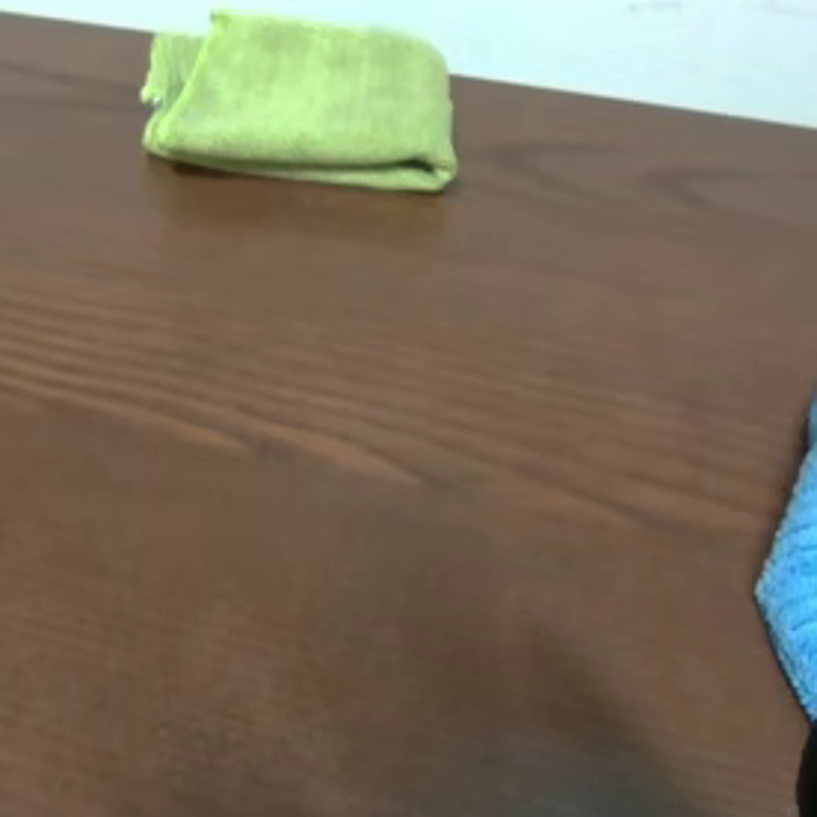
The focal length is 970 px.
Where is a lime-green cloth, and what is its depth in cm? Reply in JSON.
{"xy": [294, 99], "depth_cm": 47.3}
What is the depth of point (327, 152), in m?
0.461
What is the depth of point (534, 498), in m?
0.322
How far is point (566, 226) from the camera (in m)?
0.459
